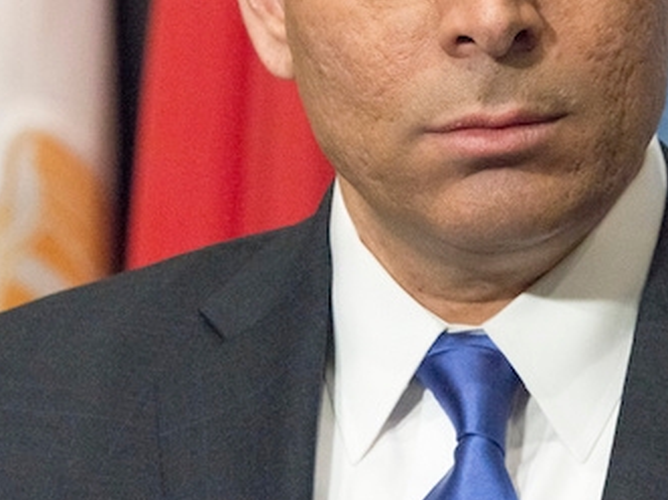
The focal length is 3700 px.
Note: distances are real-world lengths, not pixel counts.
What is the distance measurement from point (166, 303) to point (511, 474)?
0.62 meters

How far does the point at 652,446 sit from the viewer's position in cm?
331

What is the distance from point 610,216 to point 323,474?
0.38 meters

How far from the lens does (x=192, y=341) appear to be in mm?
3790

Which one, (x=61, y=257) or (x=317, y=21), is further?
(x=61, y=257)

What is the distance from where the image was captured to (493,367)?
341 centimetres

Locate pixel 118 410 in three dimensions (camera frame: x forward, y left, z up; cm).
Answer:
(368, 21, -16)

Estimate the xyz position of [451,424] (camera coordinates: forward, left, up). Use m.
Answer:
(3.47, -0.11, -0.16)

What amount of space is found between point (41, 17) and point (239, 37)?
0.94 ft

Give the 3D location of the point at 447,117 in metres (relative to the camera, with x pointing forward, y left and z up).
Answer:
(3.25, -0.10, 0.12)

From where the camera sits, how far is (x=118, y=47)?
217 inches

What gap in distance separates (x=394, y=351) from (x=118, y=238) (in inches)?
77.8

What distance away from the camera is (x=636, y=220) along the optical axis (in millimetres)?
3623

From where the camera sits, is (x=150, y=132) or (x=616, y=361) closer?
(x=616, y=361)

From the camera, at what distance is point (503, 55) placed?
3.22 metres

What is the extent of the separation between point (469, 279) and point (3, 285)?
164cm

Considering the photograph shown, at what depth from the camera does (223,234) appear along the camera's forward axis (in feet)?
16.9

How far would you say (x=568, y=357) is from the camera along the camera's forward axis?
346 cm

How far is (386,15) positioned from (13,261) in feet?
6.12

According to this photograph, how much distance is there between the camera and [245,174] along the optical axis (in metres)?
5.18
